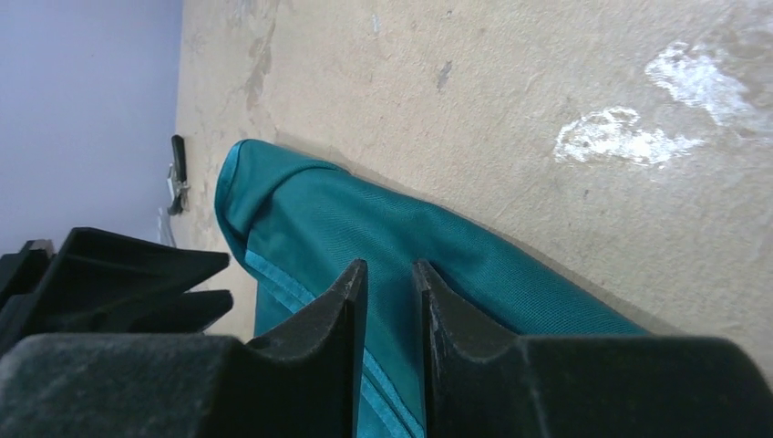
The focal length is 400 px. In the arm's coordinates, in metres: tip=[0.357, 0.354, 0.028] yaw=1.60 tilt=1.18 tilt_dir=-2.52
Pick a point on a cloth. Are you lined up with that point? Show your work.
Cloth: at (307, 218)
Where the gripper would land if lowered vertically: (401, 265)
Error right in the image ≈ -0.062 m
Error up in the image ≈ 0.018 m
Image right, in the arm's axes = (cos(yaw), sin(yaw)) = (cos(1.60), sin(1.60)) = (-0.029, 1.000)
Image up, in the arm's axes = (-sin(yaw), cos(yaw)) = (-1.000, -0.029)
Move = error right * image right + error up * image up = -0.062 * (-0.029, 1.000) + 0.018 * (-1.000, -0.029) = (-0.016, -0.063) m
New position = tip + move = (0.357, 0.354) + (-0.016, -0.063) = (0.341, 0.291) m
Distance to move = sqrt((-0.016)^2 + (-0.063)^2) = 0.065 m
Lined up (within 0.02 m)? 0.065 >= 0.02, so no
